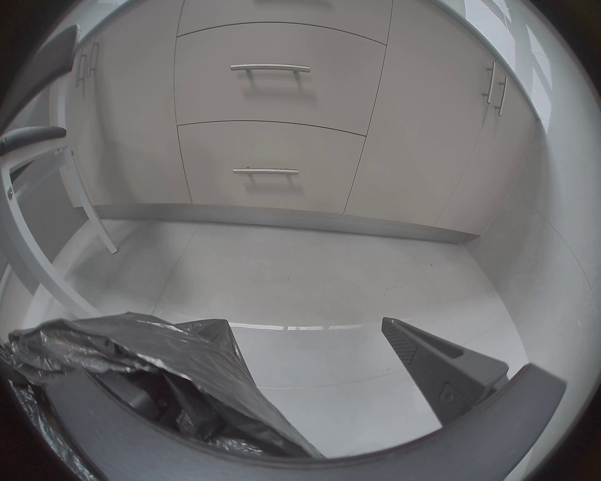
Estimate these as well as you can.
**Question:** Is the spot at <390, 286> or is the spot at <406, 262> the farther one from the camera?
**Answer:** The spot at <406, 262> is deeper.

**Question:** Which one is less deep in the scene, the spot at <367, 315> or the spot at <248, 240>?
**Answer:** The spot at <367, 315> is nearer the lens.

**Question:** how far away is the spot at <343, 134> from the camera in this shot
**Answer:** The camera is 31.7 centimetres from the spot at <343, 134>.

**Question:** How far from the spot at <343, 134> is the spot at <248, 240>?
**Answer:** Just about 39.5 centimetres.

**Question:** camera to the spot at <377, 128> distance pls
**Answer:** 30.4 centimetres from the camera.

**Question:** Say the depth of the spot at <327, 323>.
**Answer:** I'd say 33.3 centimetres.

